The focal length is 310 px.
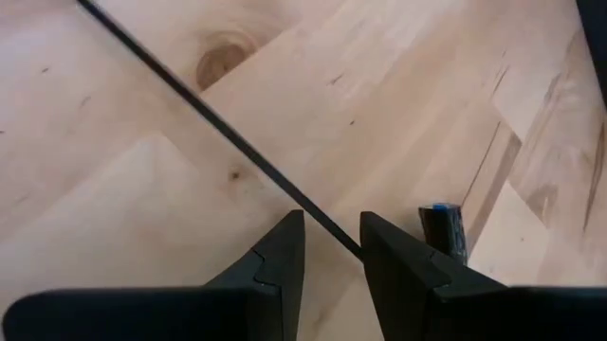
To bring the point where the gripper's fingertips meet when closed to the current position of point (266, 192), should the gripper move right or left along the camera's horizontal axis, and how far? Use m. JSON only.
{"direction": "left", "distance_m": 0.024}

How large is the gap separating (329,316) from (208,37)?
0.111 meters

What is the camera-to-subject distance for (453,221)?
122mm

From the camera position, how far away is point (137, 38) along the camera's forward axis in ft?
0.332

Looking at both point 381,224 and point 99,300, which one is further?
point 381,224

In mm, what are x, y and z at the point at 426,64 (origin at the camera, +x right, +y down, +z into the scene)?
(63, -57, 160)

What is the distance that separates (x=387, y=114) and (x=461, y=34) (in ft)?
0.278

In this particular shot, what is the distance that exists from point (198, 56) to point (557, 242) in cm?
22.0

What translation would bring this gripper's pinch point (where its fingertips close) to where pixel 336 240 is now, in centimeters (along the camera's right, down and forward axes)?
(0.2, 0.7, 0.9)

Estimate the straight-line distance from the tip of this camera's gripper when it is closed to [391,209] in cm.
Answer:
3.5

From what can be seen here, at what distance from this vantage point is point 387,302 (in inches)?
3.14

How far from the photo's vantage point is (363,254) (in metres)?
0.098

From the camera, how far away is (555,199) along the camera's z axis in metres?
0.190

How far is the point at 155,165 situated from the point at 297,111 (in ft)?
0.182

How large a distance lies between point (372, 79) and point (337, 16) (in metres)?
0.033

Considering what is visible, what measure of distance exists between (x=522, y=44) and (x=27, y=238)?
0.275m

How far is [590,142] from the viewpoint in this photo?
0.222 meters

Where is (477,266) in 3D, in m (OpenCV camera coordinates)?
(0.084, 0.046, 0.149)

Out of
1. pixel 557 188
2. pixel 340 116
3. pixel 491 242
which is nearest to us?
pixel 340 116

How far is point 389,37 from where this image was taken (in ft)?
0.501

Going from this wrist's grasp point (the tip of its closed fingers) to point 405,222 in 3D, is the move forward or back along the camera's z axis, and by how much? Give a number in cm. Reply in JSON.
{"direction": "forward", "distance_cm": 2.5}

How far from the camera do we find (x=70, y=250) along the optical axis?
0.083m

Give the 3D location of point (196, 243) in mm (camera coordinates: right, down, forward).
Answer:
(-34, 22, 97)

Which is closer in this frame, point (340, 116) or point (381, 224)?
point (381, 224)

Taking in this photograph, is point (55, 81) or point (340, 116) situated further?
point (340, 116)

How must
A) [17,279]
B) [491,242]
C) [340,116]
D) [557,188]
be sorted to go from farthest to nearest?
[557,188] > [491,242] > [340,116] > [17,279]

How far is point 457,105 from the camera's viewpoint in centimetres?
16.6
